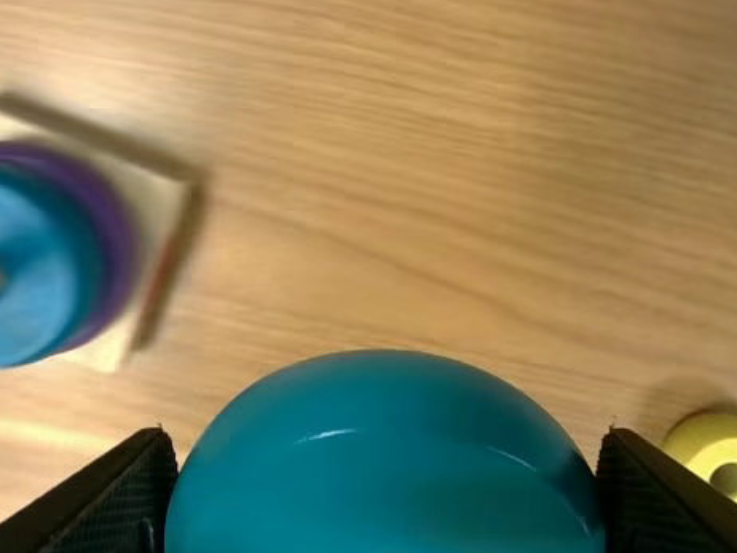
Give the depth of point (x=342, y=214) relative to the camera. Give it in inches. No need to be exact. Approximately 10 inches.
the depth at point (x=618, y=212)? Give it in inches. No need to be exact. Close to 10 inches.
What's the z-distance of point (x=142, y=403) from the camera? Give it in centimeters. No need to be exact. Around 28 centimeters.
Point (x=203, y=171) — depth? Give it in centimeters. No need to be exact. Looks like 24 centimeters.
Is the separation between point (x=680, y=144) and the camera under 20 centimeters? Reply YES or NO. NO
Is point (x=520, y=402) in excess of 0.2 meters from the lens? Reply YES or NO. NO
